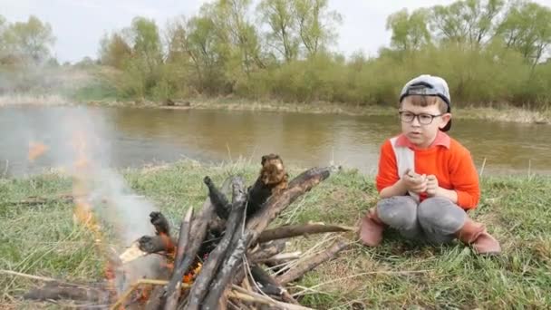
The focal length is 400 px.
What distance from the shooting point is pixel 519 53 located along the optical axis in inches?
1056

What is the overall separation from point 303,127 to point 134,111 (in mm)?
11348

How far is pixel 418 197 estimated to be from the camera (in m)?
2.83

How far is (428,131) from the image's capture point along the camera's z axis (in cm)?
262

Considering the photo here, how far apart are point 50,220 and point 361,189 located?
3.08m

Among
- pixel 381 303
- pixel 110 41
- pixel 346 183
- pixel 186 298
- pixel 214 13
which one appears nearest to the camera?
pixel 186 298

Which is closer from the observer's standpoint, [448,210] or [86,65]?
[448,210]

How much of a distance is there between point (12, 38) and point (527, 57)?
3151cm

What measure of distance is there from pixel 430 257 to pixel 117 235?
7.89ft

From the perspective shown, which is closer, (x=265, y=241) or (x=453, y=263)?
(x=265, y=241)

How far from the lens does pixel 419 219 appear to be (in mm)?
2721

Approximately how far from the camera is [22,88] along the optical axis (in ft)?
29.8

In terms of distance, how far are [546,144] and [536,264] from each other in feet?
48.3

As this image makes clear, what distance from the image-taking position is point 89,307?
82.0 inches

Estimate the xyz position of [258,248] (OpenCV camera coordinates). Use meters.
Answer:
(-0.09, 0.51, 2.22)

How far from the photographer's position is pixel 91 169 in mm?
6340

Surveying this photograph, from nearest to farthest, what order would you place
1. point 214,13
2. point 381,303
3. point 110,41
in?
point 381,303, point 110,41, point 214,13

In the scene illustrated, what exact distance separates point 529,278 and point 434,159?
0.92 meters

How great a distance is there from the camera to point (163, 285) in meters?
1.94

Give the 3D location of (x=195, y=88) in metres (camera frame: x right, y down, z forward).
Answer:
(-6.67, -5.54, 33.59)

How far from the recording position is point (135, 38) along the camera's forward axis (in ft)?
71.7

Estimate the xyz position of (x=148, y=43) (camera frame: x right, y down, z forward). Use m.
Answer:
(-7.95, -6.93, 25.23)

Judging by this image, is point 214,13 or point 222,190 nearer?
point 222,190
